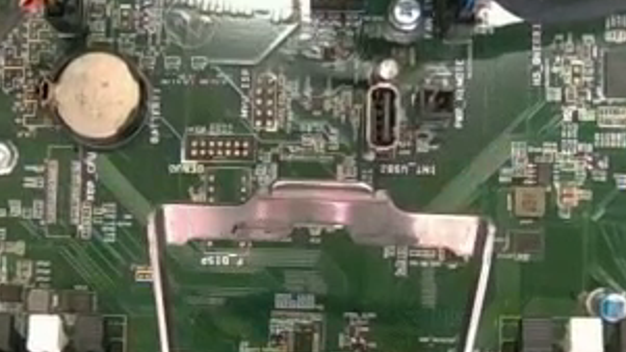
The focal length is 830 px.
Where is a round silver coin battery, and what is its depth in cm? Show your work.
Pixel: (94, 96)
Endpoints: (64, 66), (130, 124)
Size in the image = sqrt((130 - 64)^2 + (124 - 66)^2) = 88 px
Real size: about 2.1 cm
Depth = focal length * real size / size in the image = 830 * 2.1 / 88 = 19.8 cm
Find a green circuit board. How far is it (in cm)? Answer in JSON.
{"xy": [618, 142], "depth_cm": 19.1}
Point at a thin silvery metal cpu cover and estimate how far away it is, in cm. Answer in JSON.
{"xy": [321, 221], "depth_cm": 19.0}
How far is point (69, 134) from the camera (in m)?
0.19
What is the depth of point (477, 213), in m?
0.19
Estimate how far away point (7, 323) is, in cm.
17.7
